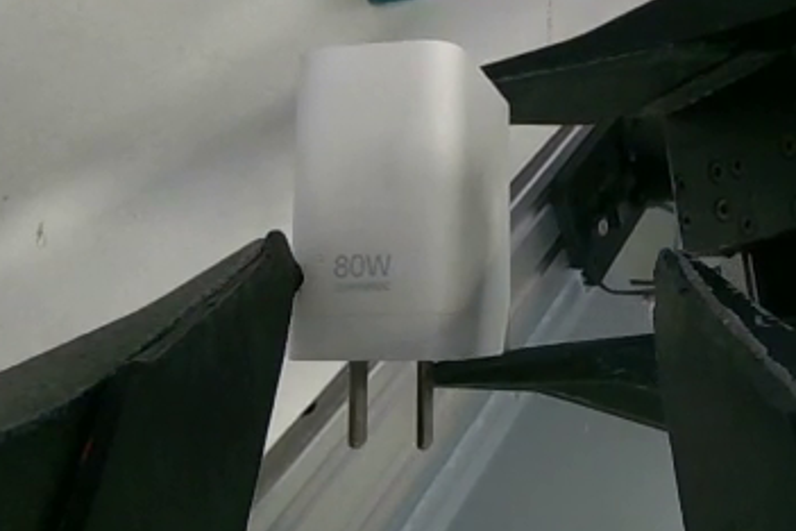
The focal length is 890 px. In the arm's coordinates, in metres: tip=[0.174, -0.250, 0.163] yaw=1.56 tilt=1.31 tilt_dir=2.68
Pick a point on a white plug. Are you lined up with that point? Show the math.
White plug: pixel (402, 173)
Going straight down, the gripper lands at: (455, 263)
Error right in the image ~ -0.007 m
Error up in the image ~ 0.015 m
Image right, in the arm's axes = (cos(yaw), sin(yaw)) = (cos(1.56), sin(1.56)) = (0.011, 1.000)
Image up, in the arm's axes = (-sin(yaw), cos(yaw)) = (-1.000, 0.011)
Move = error right * image right + error up * image up = -0.007 * (0.011, 1.000) + 0.015 * (-1.000, 0.011) = (-0.015, -0.007) m
Goal = tip + move = (0.174, -0.250) + (-0.015, -0.007) = (0.159, -0.257) m
Distance to move = sqrt((-0.015)**2 + (-0.007)**2) = 0.017 m
Lined up (within 0.02 m)? 0.017 < 0.02, so yes
